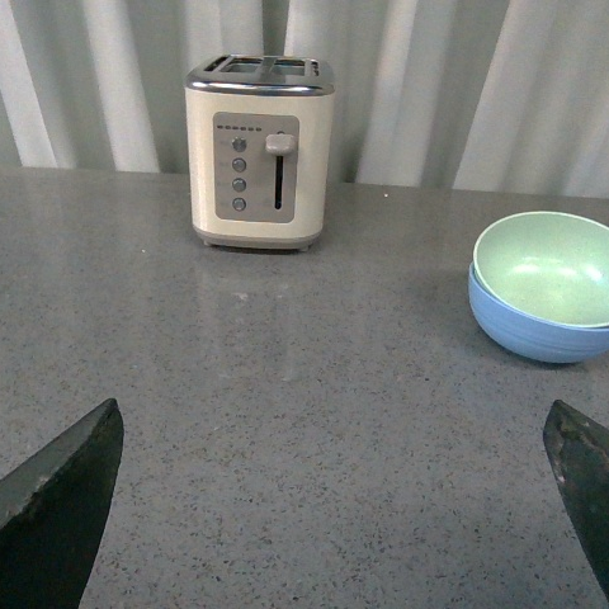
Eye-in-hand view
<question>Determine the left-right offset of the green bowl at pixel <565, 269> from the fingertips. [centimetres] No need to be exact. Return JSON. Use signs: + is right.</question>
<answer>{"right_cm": 25}</answer>
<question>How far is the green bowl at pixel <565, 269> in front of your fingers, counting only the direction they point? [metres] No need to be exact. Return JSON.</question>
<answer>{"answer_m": 0.34}</answer>
